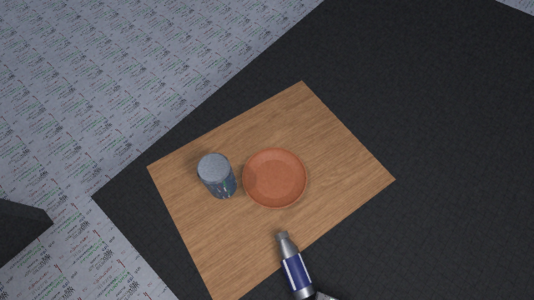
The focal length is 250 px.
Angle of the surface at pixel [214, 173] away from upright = 90°
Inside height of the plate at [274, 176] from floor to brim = 1.6 centimetres
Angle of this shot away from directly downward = 25°
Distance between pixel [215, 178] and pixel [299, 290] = 25.8 centimetres
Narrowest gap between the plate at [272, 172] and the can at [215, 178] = 1.4 centimetres
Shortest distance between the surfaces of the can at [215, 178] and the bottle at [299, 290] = 13.2 centimetres
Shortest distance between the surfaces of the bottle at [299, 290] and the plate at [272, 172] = 4.8 centimetres
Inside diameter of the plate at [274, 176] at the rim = 14.6 centimetres
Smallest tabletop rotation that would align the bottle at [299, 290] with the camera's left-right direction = 69°
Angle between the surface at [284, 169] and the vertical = 90°
